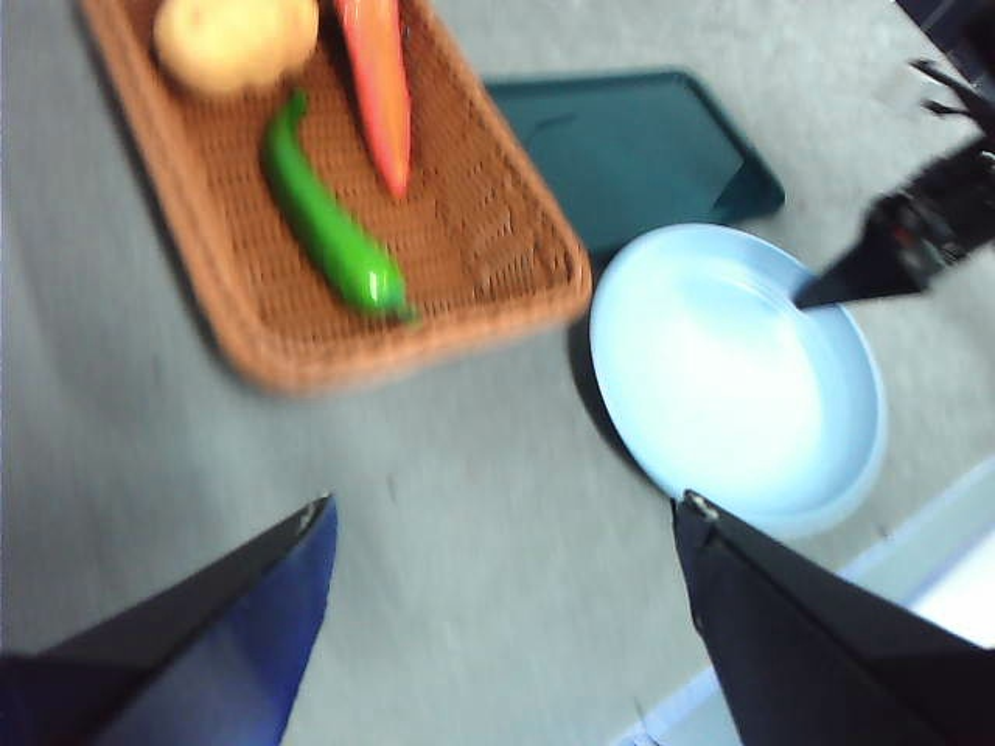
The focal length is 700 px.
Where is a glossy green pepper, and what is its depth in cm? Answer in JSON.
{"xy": [353, 263], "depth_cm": 35.5}
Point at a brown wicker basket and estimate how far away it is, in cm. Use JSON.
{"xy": [492, 257], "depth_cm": 41.2}
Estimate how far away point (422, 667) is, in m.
0.31
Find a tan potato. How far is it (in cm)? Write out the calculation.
Pixel: (223, 47)
Endpoints: (156, 48), (313, 48)
Span in pixels = 313 − 156 = 157 px
Physical span ≈ 8.4 cm
Distance from the camera = focal length × physical span / span in pixels = 700 × 8.4 / 157 = 37.5 cm
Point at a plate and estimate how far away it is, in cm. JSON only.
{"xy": [743, 400], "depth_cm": 46.8}
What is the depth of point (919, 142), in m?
0.76
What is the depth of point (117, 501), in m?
0.30
